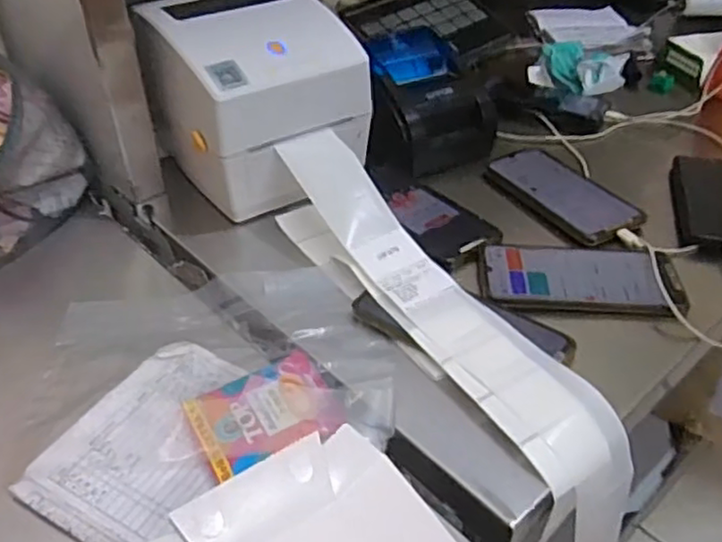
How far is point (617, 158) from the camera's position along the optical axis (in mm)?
946

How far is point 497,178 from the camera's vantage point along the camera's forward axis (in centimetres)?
73.4

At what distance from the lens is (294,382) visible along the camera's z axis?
52.3 centimetres

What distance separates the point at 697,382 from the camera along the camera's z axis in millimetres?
1200

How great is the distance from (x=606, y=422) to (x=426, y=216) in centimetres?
27.1

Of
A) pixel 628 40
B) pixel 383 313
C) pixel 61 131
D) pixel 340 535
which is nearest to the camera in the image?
pixel 340 535

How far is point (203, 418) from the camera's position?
50.3 cm

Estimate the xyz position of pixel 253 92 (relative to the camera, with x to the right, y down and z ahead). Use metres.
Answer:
(-0.096, -0.159, 0.598)

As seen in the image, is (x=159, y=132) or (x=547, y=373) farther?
(x=159, y=132)

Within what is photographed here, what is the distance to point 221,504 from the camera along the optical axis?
1.395 feet

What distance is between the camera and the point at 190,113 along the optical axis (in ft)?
2.12

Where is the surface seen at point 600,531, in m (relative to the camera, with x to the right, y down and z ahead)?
(0.403, 0.437, 1.139)

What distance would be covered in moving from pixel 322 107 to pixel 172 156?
21.5cm

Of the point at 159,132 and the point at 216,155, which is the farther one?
the point at 159,132

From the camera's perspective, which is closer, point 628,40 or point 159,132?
point 159,132

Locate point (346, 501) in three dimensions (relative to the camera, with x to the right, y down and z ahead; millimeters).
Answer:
(-9, 146, 430)

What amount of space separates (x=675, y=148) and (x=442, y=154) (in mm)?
329

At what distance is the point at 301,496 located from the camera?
16.92 inches

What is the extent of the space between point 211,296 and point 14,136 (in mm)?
247

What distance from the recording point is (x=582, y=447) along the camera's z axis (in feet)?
1.55

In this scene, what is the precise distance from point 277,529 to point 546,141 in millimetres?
566

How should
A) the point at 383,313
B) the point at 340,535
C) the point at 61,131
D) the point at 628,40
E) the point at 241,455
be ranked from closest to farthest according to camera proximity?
the point at 340,535
the point at 241,455
the point at 383,313
the point at 61,131
the point at 628,40

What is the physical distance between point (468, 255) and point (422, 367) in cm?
14.9
